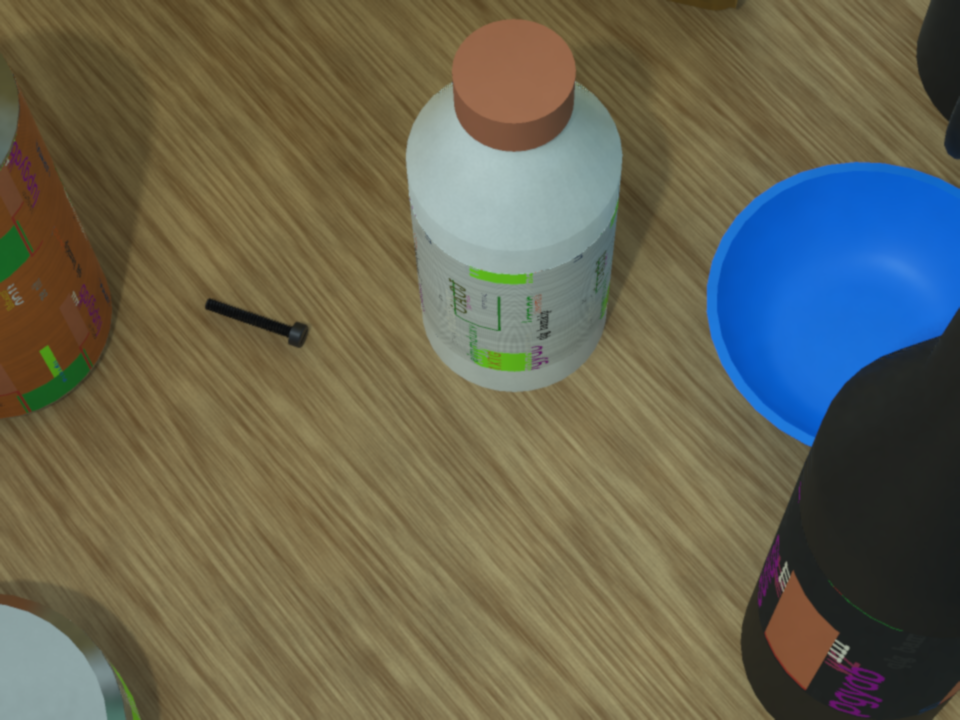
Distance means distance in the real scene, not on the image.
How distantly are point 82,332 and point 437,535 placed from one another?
0.12m

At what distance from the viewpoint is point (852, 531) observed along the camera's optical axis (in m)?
0.37

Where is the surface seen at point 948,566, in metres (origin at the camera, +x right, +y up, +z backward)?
(0.094, -0.041, -0.359)

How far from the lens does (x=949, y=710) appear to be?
0.50 m

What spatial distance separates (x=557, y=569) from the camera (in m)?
0.52

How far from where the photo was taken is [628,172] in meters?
0.57

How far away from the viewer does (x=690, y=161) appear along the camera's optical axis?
572 millimetres

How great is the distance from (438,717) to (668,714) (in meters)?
0.06

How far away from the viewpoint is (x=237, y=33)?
1.955 ft

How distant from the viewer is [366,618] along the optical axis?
511 mm

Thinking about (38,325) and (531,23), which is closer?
(531,23)

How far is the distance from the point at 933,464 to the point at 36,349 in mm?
268

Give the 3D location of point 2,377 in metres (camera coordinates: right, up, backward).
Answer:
(-0.136, -0.005, -0.510)

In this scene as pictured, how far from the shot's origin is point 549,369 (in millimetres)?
530

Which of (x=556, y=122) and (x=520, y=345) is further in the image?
(x=520, y=345)

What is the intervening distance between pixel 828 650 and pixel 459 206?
142 millimetres

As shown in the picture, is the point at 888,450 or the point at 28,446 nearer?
the point at 888,450
